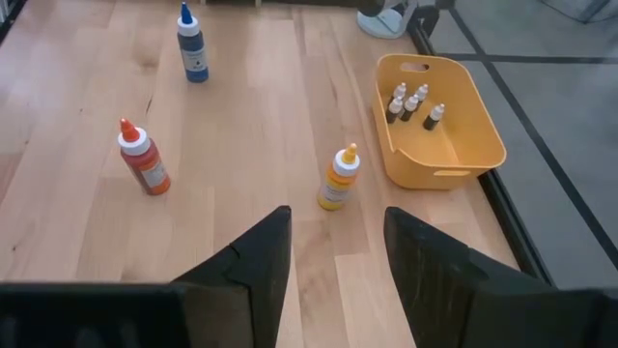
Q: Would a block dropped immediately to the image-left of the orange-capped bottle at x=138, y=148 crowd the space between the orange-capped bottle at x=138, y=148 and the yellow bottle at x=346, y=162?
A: no
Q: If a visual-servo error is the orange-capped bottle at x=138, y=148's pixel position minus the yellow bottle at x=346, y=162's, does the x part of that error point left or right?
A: left
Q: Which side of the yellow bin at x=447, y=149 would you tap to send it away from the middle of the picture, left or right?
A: left
